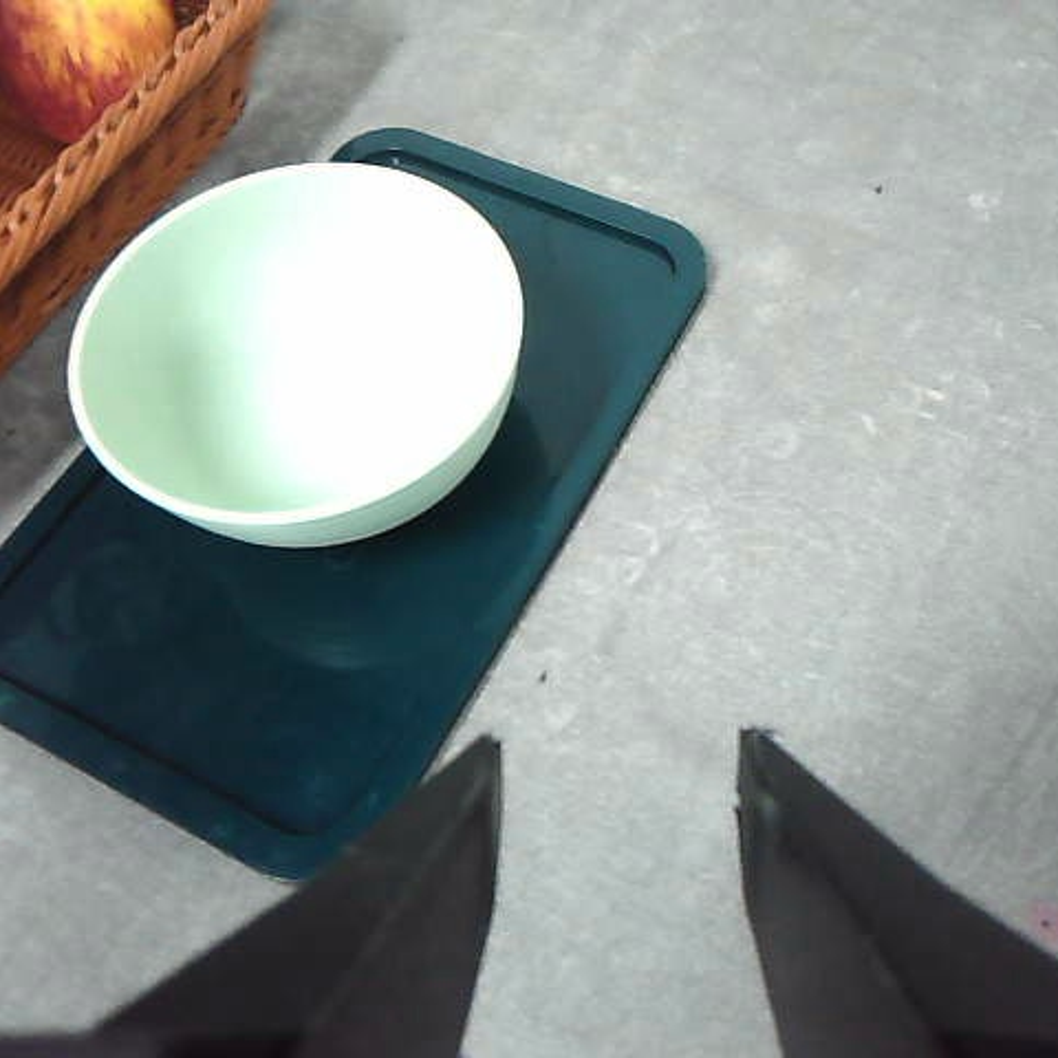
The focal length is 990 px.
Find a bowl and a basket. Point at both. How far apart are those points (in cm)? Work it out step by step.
Bowl: pixel (296, 353), depth: about 35.1 cm
Basket: pixel (12, 214), depth: about 30.6 cm
Gap in the image plane: about 8.0 cm
Depth gap = 35.1 - 30.6 = 4.5 cm
Straight-line distance = sqrt(gap in the image plane^2 + depth gap^2) = sqrt(8.0^2 + 4.5^2) = 9.2 cm
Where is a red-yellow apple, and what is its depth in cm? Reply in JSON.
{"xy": [65, 56], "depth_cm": 35.6}
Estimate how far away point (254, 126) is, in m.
0.42
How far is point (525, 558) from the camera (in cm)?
32.6
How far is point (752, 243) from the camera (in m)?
0.39
